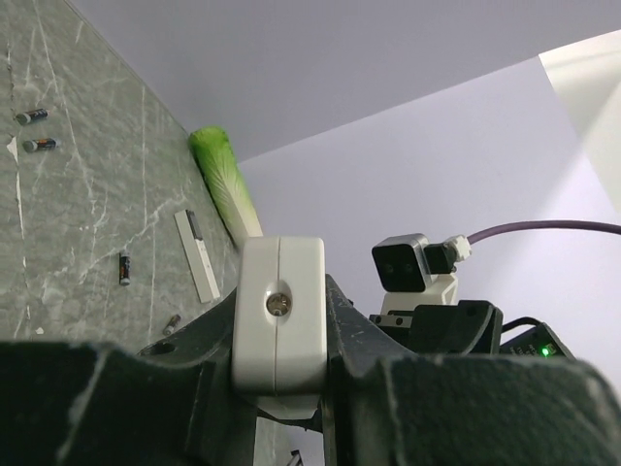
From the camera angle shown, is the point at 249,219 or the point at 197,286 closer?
the point at 197,286

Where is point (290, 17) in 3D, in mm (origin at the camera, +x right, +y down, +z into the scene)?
(-33, -384, 666)

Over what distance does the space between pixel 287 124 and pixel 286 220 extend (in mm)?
237

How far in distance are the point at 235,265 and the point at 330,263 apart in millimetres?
223

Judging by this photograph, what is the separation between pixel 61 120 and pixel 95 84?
0.13 meters

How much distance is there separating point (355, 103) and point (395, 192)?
0.24 m

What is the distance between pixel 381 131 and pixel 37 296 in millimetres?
851

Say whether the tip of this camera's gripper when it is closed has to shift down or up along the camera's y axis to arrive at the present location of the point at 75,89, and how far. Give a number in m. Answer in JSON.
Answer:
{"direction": "up", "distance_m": 0.193}

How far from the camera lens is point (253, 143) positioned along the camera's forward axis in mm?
966

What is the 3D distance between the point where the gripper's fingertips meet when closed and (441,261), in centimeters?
17.1

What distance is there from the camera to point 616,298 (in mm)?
815

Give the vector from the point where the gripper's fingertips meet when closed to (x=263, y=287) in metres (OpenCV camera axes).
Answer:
(-0.005, -0.006, -0.062)

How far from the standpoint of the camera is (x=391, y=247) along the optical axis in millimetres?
295

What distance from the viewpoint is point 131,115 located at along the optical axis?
22.94 inches

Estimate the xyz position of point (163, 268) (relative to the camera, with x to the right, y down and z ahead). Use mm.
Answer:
(-200, 45, 520)

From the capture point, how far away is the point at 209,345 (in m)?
0.08

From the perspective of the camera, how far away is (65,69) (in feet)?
1.47

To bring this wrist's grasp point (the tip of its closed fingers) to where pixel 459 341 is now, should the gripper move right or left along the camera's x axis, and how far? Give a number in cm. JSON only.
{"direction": "right", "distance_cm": 9.1}

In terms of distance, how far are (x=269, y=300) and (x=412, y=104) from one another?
3.289ft

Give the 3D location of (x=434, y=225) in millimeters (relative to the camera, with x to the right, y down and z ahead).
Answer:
(295, -23, 896)

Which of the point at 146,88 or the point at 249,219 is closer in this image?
the point at 146,88

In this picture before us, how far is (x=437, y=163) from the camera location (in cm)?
93.4

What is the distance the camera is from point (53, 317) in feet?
1.01

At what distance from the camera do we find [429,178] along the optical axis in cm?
92.7

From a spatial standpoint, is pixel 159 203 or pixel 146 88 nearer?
pixel 159 203

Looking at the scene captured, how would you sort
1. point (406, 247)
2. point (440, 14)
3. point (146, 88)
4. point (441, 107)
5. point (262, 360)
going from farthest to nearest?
point (441, 107)
point (440, 14)
point (146, 88)
point (406, 247)
point (262, 360)

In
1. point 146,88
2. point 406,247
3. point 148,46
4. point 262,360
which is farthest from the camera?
point 146,88
